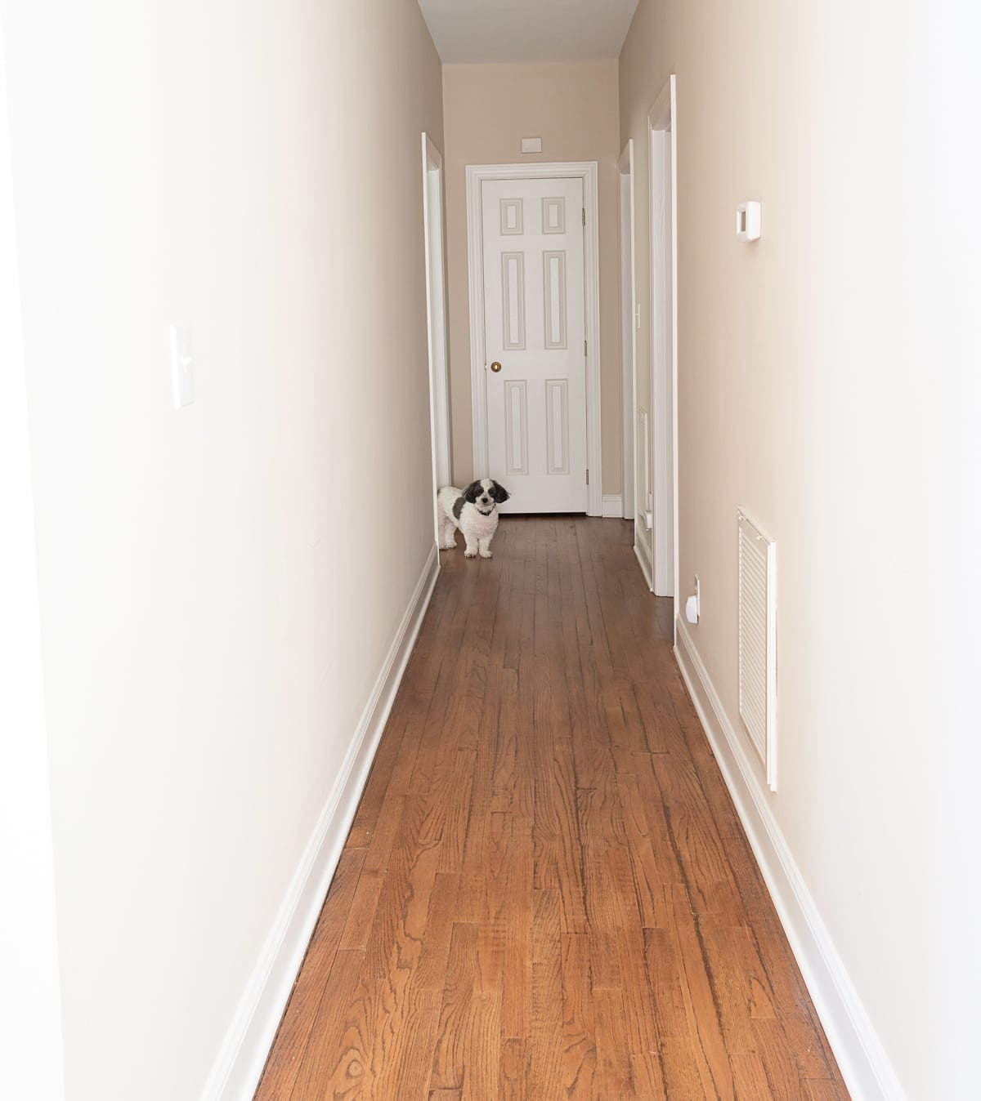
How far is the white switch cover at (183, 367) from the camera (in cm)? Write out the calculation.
Opposite edges: (180, 326), (183, 408)
Real size: about 12.2 cm
Apparent size = sqrt((183 - 180)^2 + (408 - 326)^2) = 82 px
Focal length: about 1170 px
Distance = focal length * real size / apparent size = 1170 * 12.2 / 82 = 174.1 cm
